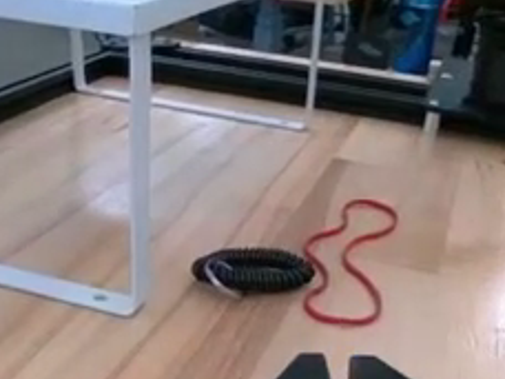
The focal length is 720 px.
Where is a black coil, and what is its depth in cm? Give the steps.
Location: (258, 271)
Endpoints: (191, 271), (313, 271)
Span in the image = 313 - 191 = 122 px
Physical span: about 6.1 cm
Depth = focal length * physical span / span in the image = 720 * 6.1 / 122 = 36.0 cm
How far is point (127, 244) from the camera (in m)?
0.387
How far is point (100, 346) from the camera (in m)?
0.305
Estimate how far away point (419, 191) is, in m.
0.489
